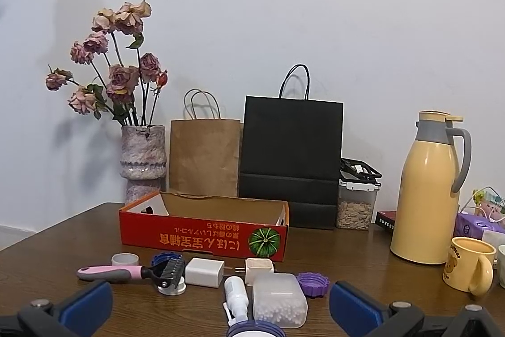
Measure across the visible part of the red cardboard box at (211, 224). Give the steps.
Real size ~ 32.1 cm
Endpoints: (119, 217), (287, 231)
Apparent size = sqrt((287 - 119)**2 + (231 - 217)**2) = 169 px
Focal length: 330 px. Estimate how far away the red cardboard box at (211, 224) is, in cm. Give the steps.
Depth = focal length * real size / apparent size = 330 * 32.1 / 169 = 62.7 cm
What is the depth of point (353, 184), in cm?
79.2
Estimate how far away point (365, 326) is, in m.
0.099
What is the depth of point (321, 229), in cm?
81.0
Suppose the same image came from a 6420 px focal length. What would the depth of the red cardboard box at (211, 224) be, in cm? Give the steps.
Depth = focal length * real size / apparent size = 6420 * 32.1 / 169 = 1219.4 cm
